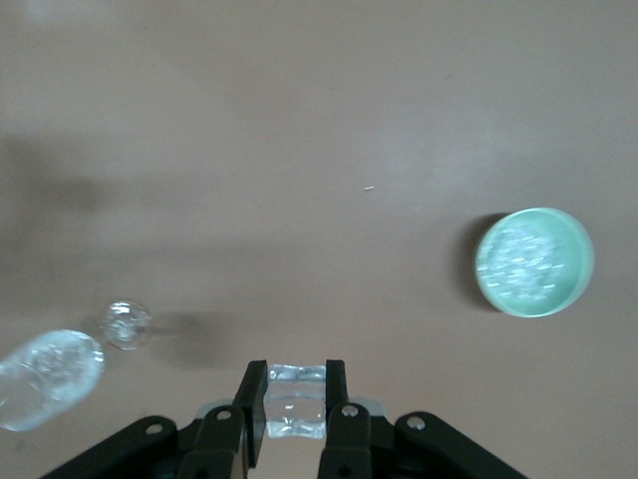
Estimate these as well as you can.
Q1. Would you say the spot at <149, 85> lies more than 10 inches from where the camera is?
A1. Yes

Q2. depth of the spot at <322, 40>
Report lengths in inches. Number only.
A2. 19.5

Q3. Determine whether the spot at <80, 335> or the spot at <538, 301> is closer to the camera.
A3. spot at <80, 335>

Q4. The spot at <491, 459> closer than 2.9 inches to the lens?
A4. No

